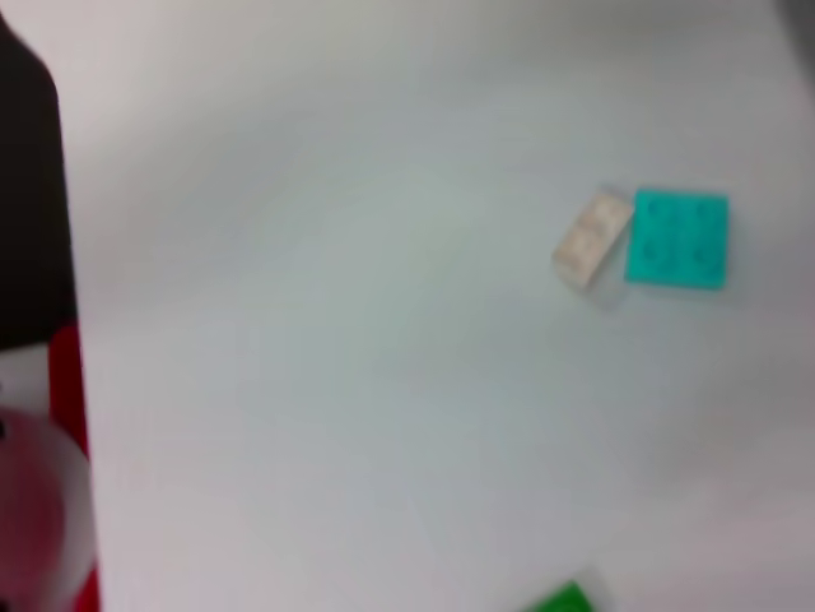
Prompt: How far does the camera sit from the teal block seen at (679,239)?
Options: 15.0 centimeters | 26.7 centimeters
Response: 26.7 centimeters

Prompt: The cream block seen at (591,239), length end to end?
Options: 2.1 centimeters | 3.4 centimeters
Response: 3.4 centimeters

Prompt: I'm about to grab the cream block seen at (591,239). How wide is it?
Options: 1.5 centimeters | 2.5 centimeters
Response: 1.5 centimeters

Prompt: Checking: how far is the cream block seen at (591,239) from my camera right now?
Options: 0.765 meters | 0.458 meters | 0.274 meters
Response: 0.274 meters

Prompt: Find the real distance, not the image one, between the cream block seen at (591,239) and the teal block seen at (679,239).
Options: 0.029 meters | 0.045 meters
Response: 0.029 meters

